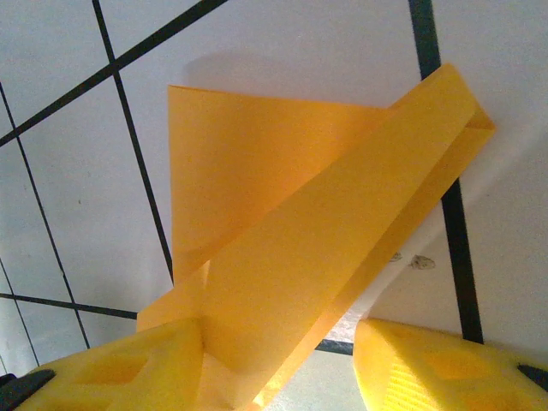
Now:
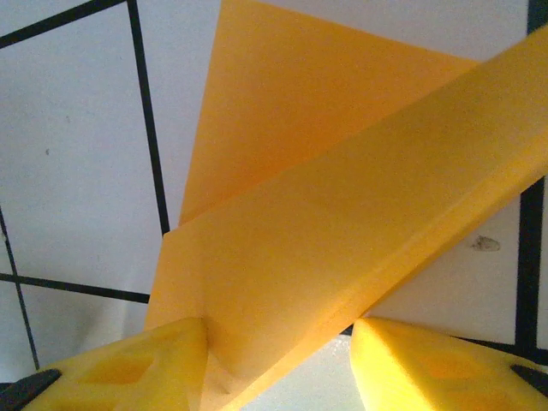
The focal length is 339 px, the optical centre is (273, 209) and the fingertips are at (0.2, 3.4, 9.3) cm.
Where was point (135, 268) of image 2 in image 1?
[154, 293]
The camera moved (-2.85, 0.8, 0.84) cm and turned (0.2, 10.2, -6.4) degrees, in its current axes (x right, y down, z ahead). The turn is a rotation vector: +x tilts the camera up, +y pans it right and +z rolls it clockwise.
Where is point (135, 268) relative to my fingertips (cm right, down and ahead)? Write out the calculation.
Same point in image 1: (154, 293)
Lens distortion: small
Without the rotation = (154, 293) rotated by (-0.2, -10.2, 6.4) degrees = (71, 283)
Shift in x = 71 − 135 = -64 px
Pixels from centre = 71 − 273 = -202 px
Depth = (focal length × move right − pixels from centre × move ahead) ÷ shift = (339 × (-2.85) − (-202) × 0.84) ÷ (-64) = (-966.15 − (-169.68)) ÷ (-64) = -796.47 ÷ (-64) = 12.4 cm
Right of the camera = (x − centre x) × depth ÷ focal length = (135 − 273) × 12.4 ÷ 339 = -5.0 cm
Down from the camera = (y − centre y) × depth ÷ focal length = (268 − 209) × 12.4 ÷ 339 = 2.2 cm
Offset = (right, down, depth) − fingertips = (-5.0, 2.2, 12.4) − (0.2, 3.4, 9.3) = (-5.2, -1.2, 3.1) cm
Would the fingertips close on that exact spot? no
